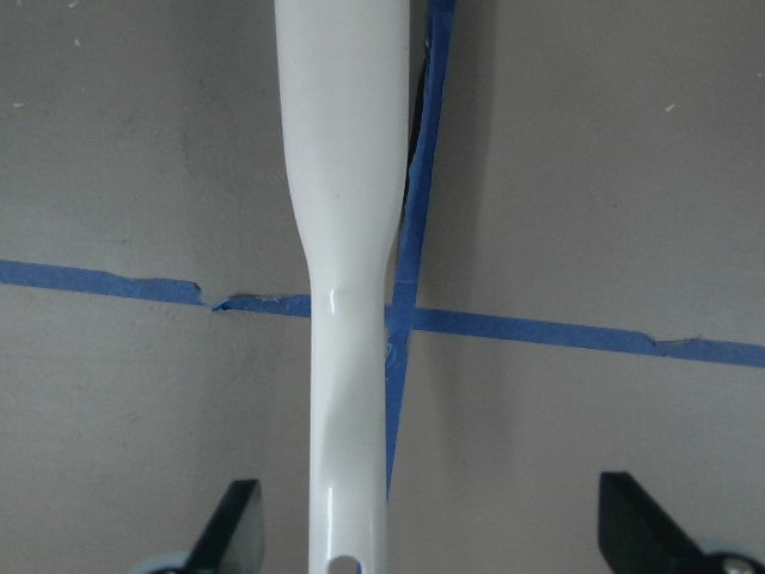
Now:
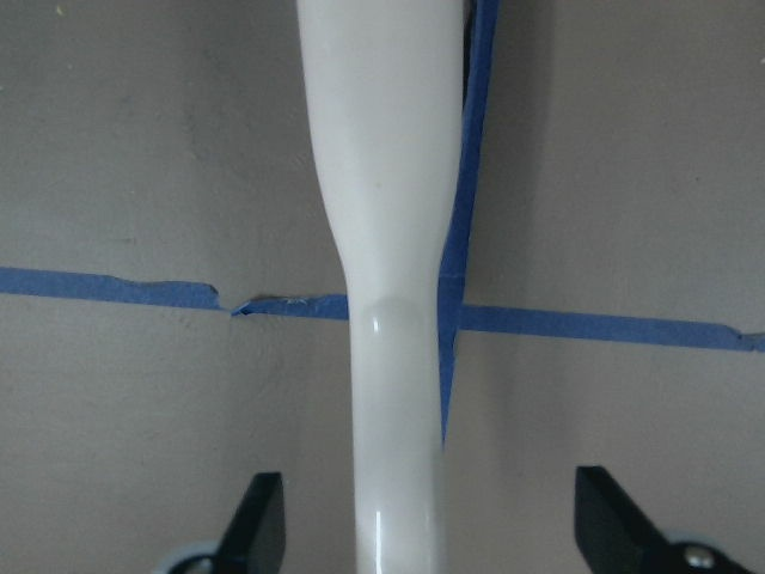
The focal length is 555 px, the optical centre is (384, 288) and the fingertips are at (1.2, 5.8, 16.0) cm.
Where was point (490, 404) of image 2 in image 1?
[438, 399]
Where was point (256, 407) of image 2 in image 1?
[230, 394]
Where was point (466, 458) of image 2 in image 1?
[417, 449]
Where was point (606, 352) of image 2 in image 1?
[540, 353]
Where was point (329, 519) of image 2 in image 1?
[292, 504]
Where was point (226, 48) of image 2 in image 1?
[218, 80]
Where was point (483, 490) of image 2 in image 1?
[431, 480]
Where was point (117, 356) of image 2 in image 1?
[107, 345]
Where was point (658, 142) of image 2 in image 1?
[582, 173]
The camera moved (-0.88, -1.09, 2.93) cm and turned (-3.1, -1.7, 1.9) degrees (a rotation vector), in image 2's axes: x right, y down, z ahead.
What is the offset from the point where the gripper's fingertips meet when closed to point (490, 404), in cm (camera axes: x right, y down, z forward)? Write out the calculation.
Same point in image 1: (438, 399)
Lens distortion: small
Corrected for the turn = (438, 399) rotated by (3.1, 1.7, -1.9) degrees = (457, 366)
Disparity in y = 366 − 404 = -38 px
Pixels from centre = 366 − 288 = 78 px
Depth = (focal length × move down − pixels from centre × move ahead) / disparity = (555 × (-1.09) − 78 × 2.93) / (-38) = (-604.95 − 228.54) / (-38) = -833.49 / (-38) = 21.9 cm
Right of the camera = (x − centre x) × depth / focal length = (490 − 384) × 21.9 / 555 = 4.2 cm
Down from the camera = (y − centre y) × depth / focal length = (404 − 288) × 21.9 / 555 = 4.6 cm
From the fingertips = (right, down, depth) − fingertips = (4.2, 4.6, 21.9) − (1.2, 5.8, 16.0) = (3.0, -1.2, 5.9) cm
Between the fingers? no
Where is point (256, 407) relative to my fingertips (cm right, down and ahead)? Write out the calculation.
Same point in image 1: (230, 394)
Lens distortion: small
Corrected for the turn = (230, 394) rotated by (3.1, 1.7, -1.9) degrees = (252, 367)
Disparity in y = 367 − 407 = -40 px
Pixels from centre = 367 − 288 = 79 px
Depth = (focal length × move down − pixels from centre × move ahead) / disparity = (555 × (-1.09) − 79 × 2.93) / (-40) = (-604.95 − 231.47) / (-40) = -836.42 / (-40) = 20.9 cm
Right of the camera = (x − centre x) × depth / focal length = (256 − 384) × 20.9 / 555 = -4.8 cm
Down from the camera = (y − centre y) × depth / focal length = (407 − 288) × 20.9 / 555 = 4.5 cm
From the fingertips = (right, down, depth) − fingertips = (-4.8, 4.5, 20.9) − (1.2, 5.8, 16.0) = (-6.0, -1.3, 4.9) cm
Between the fingers? no
